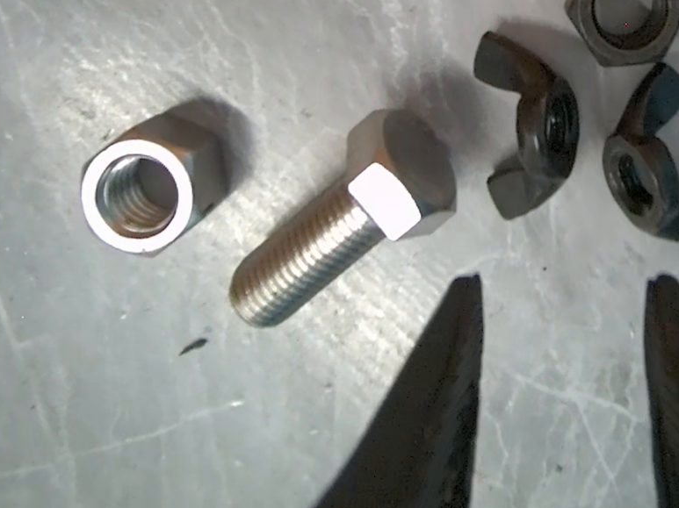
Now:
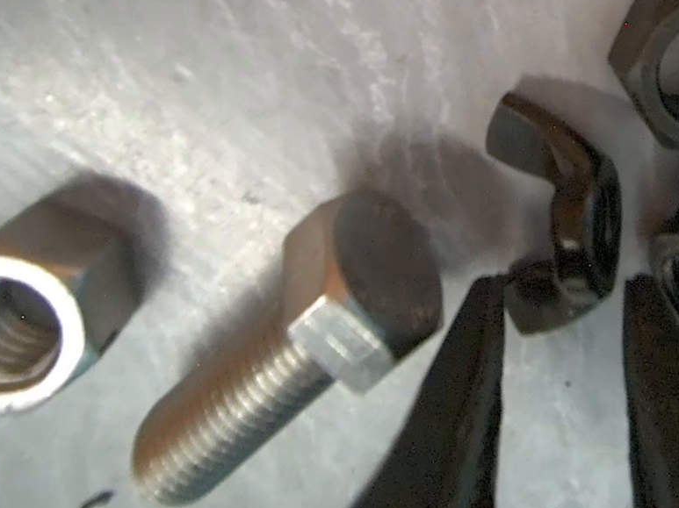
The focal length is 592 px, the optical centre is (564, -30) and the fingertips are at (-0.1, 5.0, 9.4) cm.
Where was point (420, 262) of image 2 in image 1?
[437, 157]
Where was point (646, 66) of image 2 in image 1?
[583, 2]
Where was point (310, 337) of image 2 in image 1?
[367, 199]
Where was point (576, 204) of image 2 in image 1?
[533, 103]
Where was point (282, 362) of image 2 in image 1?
[345, 218]
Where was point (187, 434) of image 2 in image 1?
[273, 273]
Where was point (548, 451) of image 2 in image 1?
[531, 325]
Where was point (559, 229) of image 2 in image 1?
[522, 125]
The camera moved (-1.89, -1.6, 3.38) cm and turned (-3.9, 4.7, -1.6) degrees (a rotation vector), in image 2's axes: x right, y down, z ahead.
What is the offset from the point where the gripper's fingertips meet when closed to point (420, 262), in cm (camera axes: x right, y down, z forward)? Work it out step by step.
Match in image 1: (437, 157)
Lens distortion: small
Without the rotation = (437, 157) rotated by (3.9, -4.7, 1.6) degrees = (383, 113)
Shift in y = 113 - 262 = -149 px
Pixels from centre = 113 - (-30) = 143 px
Depth = (focal length × move down - pixels from centre × move ahead) / shift = (592 × (-1.6) - 143 × 3.38) / (-149) = (-947.2 - 483.34) / (-149) = -1430.54 / (-149) = 9.6 cm
Right of the camera ≈ -2.3 cm
Down from the camera ≈ 4.4 cm
From the fingertips = (right, down, depth) - fingertips = (-2.3, 4.4, 9.6) - (-0.1, 5.0, 9.4) = (-2.2, -0.6, 0.2) cm
Between the fingers? maybe
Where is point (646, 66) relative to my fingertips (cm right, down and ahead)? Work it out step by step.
Match in image 1: (583, 2)
Lens distortion: small
Without the rotation = (583, 2) rotated by (3.9, -4.7, 1.6) degrees = (534, -38)
Shift in x = 534 - 646 = -112 px
Pixels from centre = 534 - 564 = -30 px
Depth = (focal length × move right - pixels from centre × move ahead) / shift = (592 × (-1.89) - (-30) × 3.38) / (-112) = (-1118.88 - (-101.4)) / (-112) = -1017.48 / (-112) = 9.1 cm
Right of the camera = (x - centre x) × depth / focal length = (646 - 564) × 9.1 / 592 = 1.3 cm
Down from the camera = (y - centre y) × depth / focal length = (66 - (-30)) × 9.1 / 592 = 1.5 cm
From the fingertips = (right, down, depth) - fingertips = (1.3, 1.5, 9.1) - (-0.1, 5.0, 9.4) = (1.4, -3.5, -0.3) cm
Between the fingers? no
